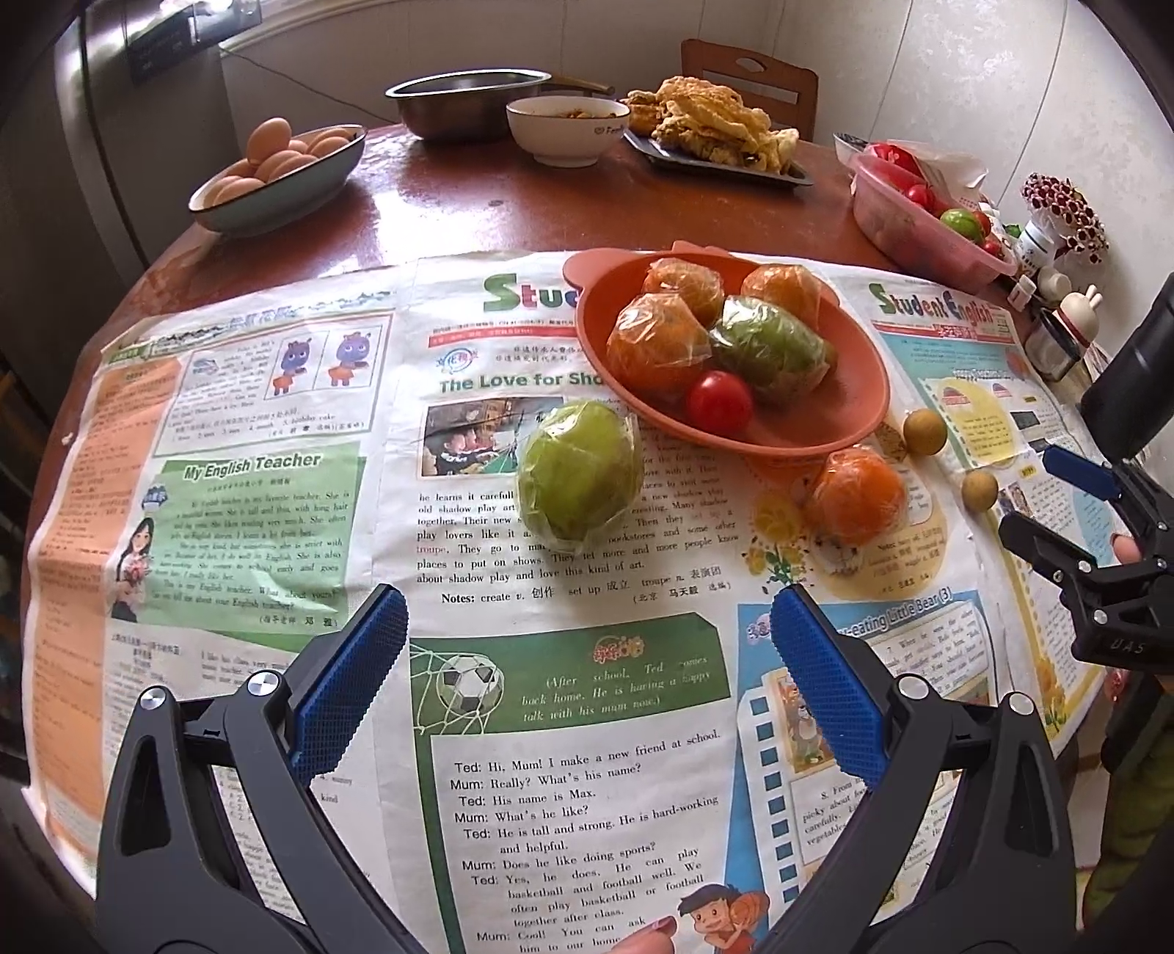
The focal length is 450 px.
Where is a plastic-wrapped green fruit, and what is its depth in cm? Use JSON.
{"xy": [580, 472], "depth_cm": 13.4}
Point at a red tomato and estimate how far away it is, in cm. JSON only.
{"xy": [719, 405], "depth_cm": 16.9}
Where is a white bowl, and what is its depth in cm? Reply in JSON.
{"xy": [560, 140], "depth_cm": 31.2}
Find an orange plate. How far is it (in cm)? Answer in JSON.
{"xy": [845, 409], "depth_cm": 19.8}
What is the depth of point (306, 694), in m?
0.064
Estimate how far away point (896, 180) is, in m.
0.354
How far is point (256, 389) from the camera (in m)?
0.185
